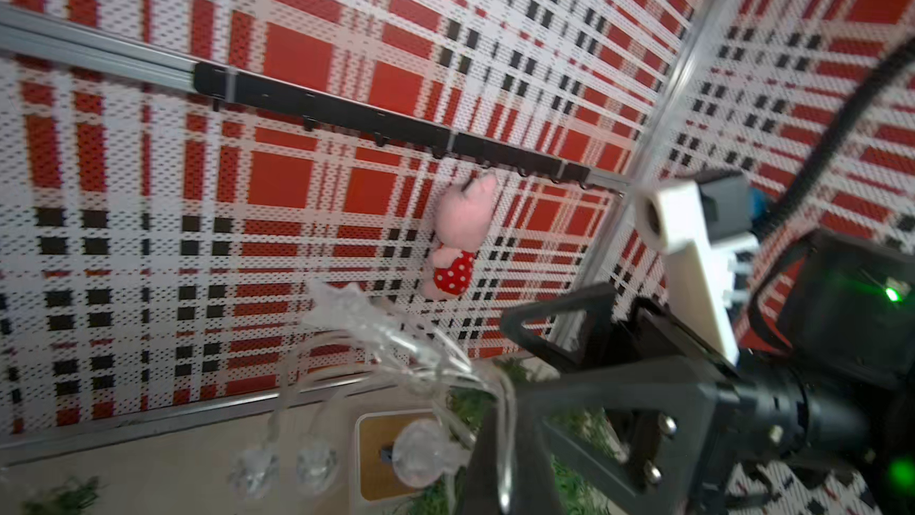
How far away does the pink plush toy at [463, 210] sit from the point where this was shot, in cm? Somewhere near 52.7 cm.
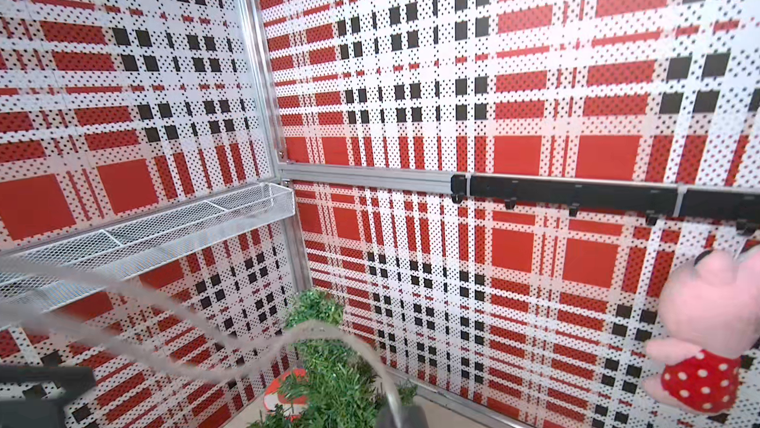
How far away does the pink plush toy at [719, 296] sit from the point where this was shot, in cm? Somewhere near 34.7 cm.
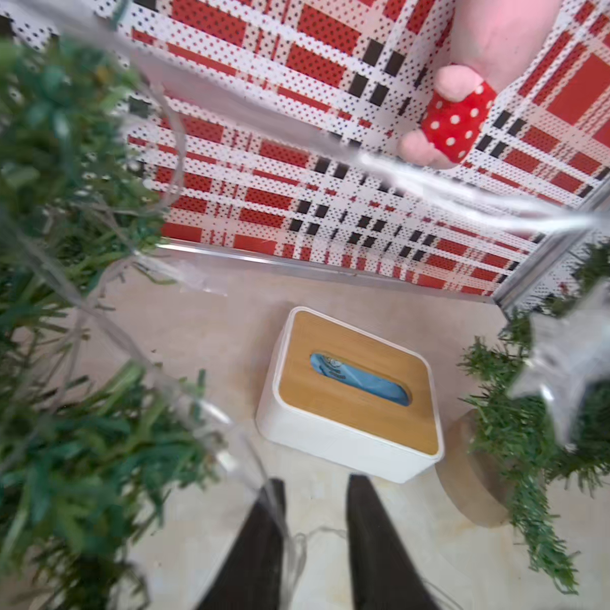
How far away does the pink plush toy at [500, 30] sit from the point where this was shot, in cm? Somewhere near 29.3 cm.
